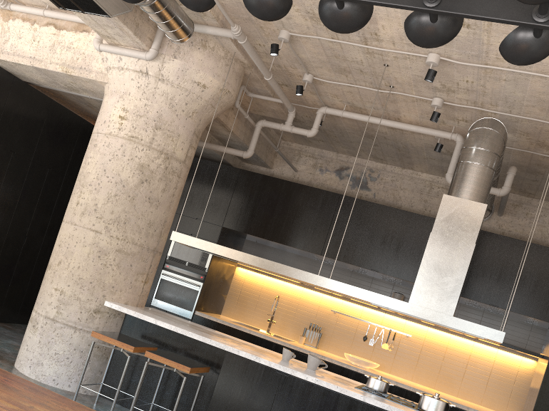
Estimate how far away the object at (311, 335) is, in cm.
903.3
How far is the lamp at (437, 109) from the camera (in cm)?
608.1
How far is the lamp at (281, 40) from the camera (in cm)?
569.2
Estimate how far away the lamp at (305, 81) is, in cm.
656.6
